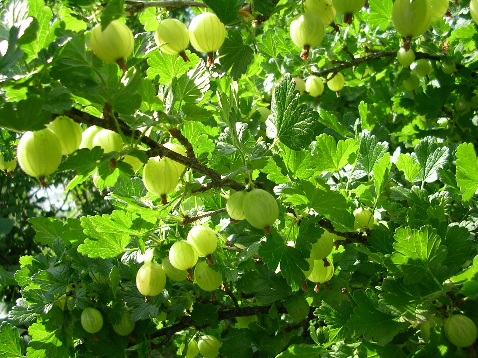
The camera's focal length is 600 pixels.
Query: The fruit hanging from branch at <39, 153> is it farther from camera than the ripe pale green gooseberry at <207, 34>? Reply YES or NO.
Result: NO
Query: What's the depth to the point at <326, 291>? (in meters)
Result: 0.355 meters
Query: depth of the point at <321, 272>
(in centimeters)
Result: 34.0 centimeters
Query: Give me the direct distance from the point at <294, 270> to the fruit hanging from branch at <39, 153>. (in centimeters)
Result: 13.9 centimeters
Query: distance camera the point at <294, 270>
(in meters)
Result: 0.311 meters
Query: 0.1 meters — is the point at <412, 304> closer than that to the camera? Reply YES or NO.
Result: NO
